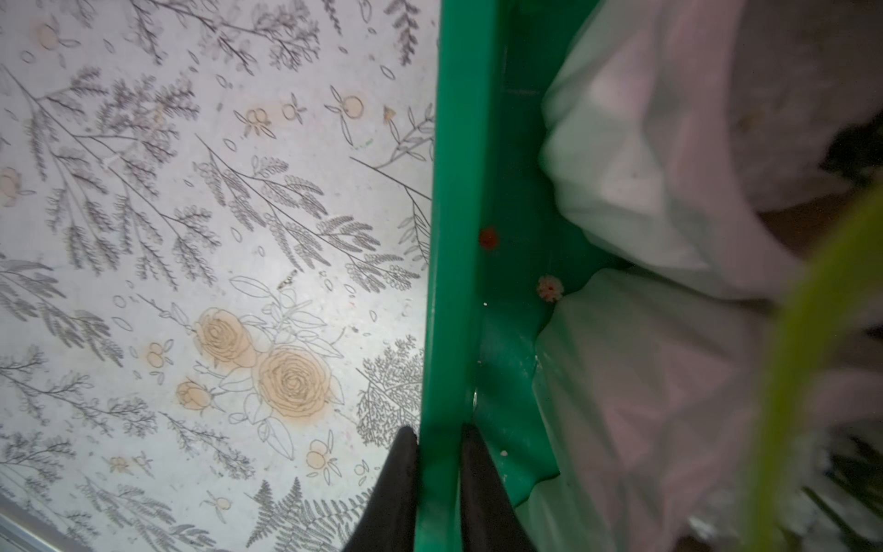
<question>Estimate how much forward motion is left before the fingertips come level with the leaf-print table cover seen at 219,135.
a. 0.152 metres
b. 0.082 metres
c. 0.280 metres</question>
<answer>b. 0.082 metres</answer>
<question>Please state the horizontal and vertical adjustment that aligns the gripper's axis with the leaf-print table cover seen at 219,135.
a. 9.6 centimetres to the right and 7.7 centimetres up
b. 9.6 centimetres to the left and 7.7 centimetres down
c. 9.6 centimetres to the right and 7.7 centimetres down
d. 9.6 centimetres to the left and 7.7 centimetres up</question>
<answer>d. 9.6 centimetres to the left and 7.7 centimetres up</answer>
